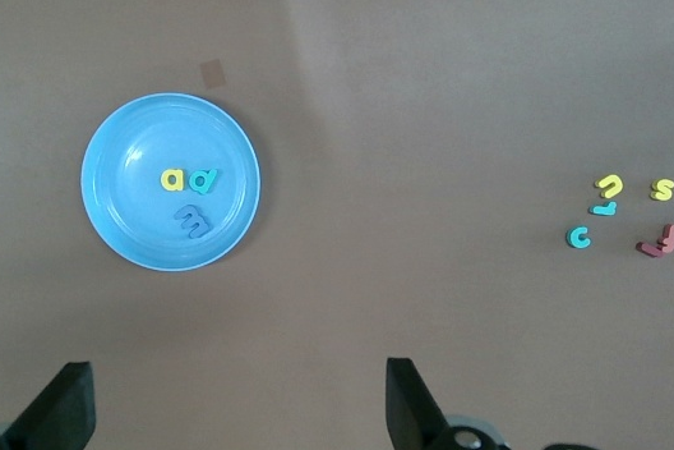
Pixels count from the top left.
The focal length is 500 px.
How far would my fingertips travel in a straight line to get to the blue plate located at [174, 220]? I'd put it at 419 millimeters.
